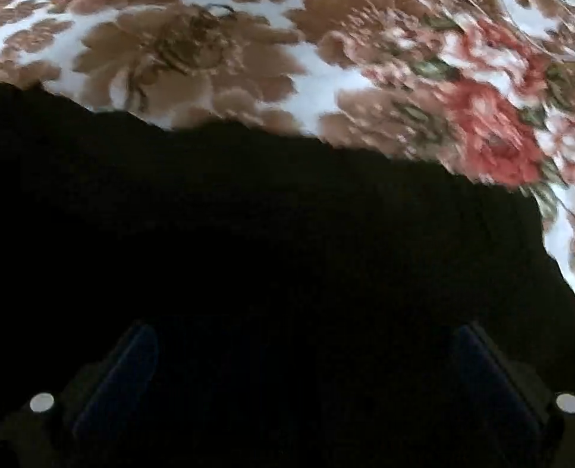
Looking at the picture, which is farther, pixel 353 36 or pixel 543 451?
pixel 353 36

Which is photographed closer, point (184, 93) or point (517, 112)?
point (184, 93)

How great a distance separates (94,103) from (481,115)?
0.327 metres

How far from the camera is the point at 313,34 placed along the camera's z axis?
330 mm

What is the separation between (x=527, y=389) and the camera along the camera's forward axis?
0.070m

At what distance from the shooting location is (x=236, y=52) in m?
0.298

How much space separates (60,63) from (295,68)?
0.217 metres

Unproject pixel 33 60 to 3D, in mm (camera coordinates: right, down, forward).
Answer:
(-246, -162, 257)

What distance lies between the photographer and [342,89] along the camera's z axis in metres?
0.284

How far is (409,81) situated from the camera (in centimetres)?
30.5

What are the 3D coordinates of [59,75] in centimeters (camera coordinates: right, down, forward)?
(-20.0, -13.4, 25.0)

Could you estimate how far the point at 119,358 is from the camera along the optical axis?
0.092m

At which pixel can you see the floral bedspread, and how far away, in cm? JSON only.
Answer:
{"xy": [367, 37], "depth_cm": 33.9}

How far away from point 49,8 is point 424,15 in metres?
0.463

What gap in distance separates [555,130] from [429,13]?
20.4 cm

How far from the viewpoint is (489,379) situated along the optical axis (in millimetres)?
83

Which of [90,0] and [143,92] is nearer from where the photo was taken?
[143,92]

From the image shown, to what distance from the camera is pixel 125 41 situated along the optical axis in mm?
285
